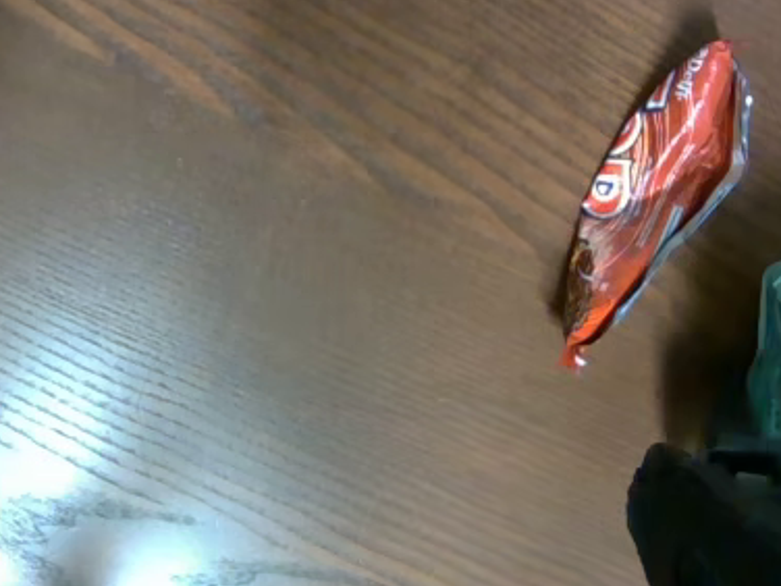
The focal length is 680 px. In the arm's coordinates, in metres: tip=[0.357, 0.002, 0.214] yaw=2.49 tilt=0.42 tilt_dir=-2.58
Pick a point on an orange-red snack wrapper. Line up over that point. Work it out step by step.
Orange-red snack wrapper: at (671, 167)
Spot straight below the gripper: (231, 283)
Offset right in the image: about 0.204 m
Offset up in the image: about 0.056 m
Image right, in the arm's axes = (cos(yaw), sin(yaw)) = (cos(2.49), sin(2.49)) = (-0.795, 0.606)
Image up, in the arm's axes = (-sin(yaw), cos(yaw)) = (-0.606, -0.795)
Move = offset right * image right + offset up * image up = 0.204 * (-0.795, 0.606) + 0.056 * (-0.606, -0.795) = (-0.196, 0.079) m
Goal = tip + move = (0.357, 0.002) + (-0.196, 0.079) = (0.161, 0.081) m
Distance to move = sqrt((-0.196)^2 + 0.079^2) = 0.211 m
Lined up to begin with (within 0.02 m)? 0.211 >= 0.02, so no
